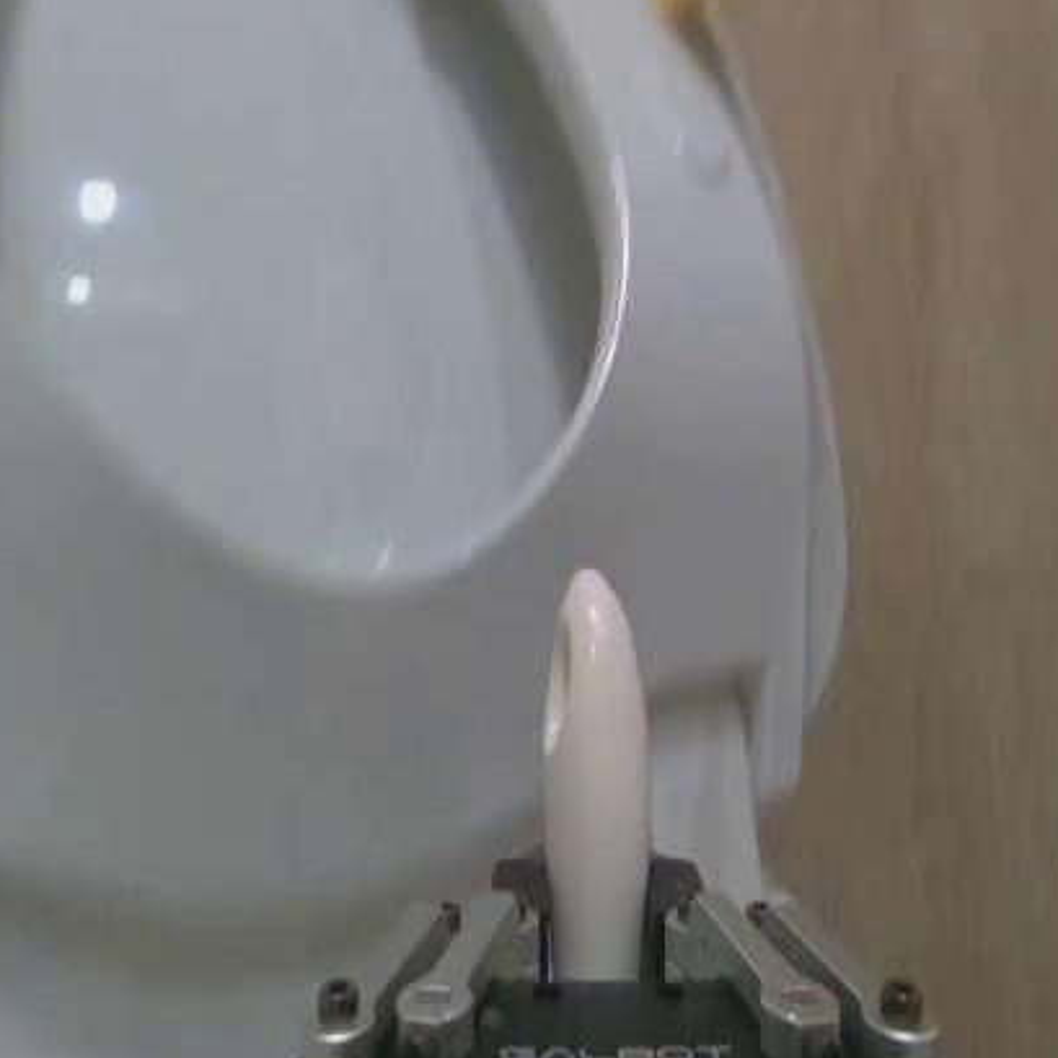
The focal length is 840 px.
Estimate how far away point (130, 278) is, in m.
0.26
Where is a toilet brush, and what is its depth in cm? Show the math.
Pixel: (596, 764)
Endpoints: (543, 777), (646, 775)
Apparent size = sqrt((646 - 543)^2 + (777 - 775)^2) = 103 px
Real size ≈ 2.3 cm
Depth = focal length * real size / apparent size = 840 * 2.3 / 103 = 18.8 cm
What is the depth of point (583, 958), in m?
0.18
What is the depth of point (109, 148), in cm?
27.1
